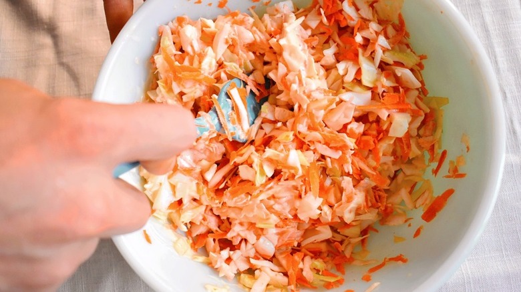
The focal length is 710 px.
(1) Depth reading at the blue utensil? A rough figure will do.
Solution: Approximately 389 mm.
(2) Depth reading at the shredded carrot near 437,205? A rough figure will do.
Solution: Approximately 375 mm.
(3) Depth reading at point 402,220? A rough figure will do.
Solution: Approximately 392 mm.
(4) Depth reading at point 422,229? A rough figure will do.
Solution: Approximately 378 mm.
